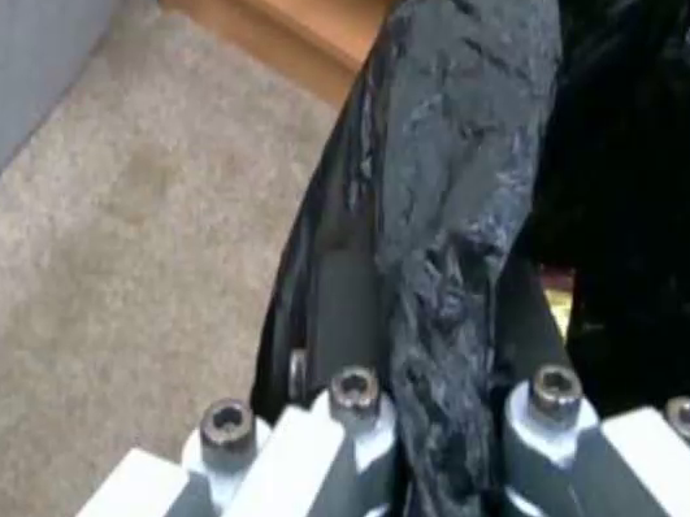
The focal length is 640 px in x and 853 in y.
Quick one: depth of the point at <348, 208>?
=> It's roughly 0.120 meters from the lens.
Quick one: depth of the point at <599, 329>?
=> It's roughly 0.243 meters from the lens.
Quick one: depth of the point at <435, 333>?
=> It's roughly 0.094 meters from the lens.
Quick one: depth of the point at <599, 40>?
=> It's roughly 0.162 meters from the lens.
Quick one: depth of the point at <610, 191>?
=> It's roughly 0.218 meters from the lens.
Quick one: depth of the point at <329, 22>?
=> It's roughly 0.788 meters from the lens.
